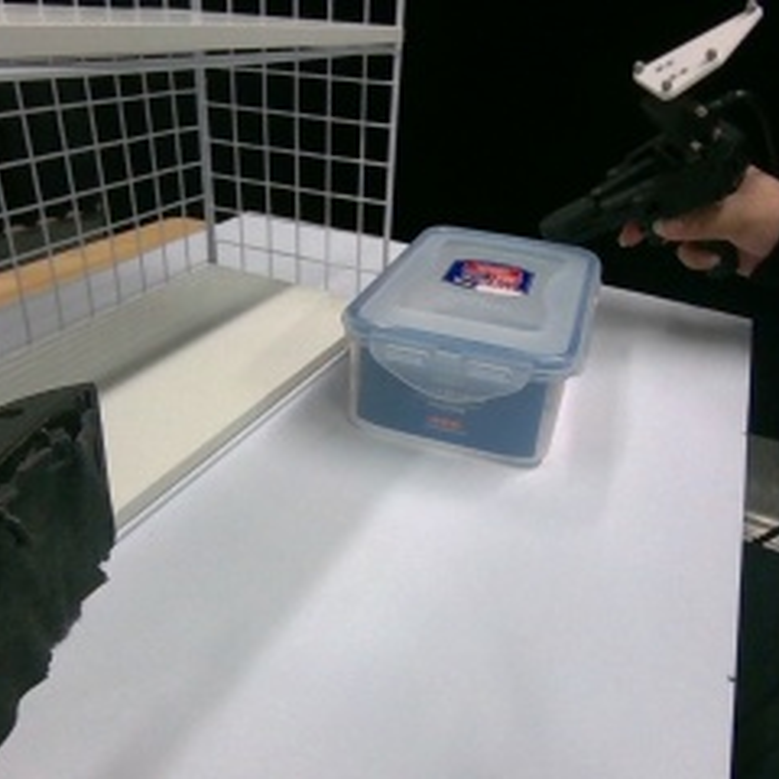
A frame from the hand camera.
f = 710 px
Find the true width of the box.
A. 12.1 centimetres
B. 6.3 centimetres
A. 12.1 centimetres
